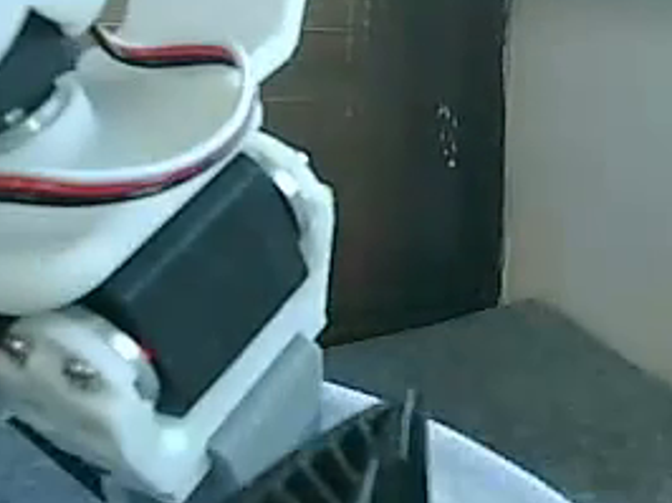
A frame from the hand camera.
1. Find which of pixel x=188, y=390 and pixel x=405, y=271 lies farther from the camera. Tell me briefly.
Farther: pixel x=405, y=271
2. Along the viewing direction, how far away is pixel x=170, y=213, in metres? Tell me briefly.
About 0.168 metres from the camera.
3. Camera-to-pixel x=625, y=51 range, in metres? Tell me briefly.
0.631 metres or so.
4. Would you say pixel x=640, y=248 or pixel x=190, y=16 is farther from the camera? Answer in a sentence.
Pixel x=640, y=248 is more distant.
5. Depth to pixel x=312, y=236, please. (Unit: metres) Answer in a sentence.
I'd say 0.188 metres.
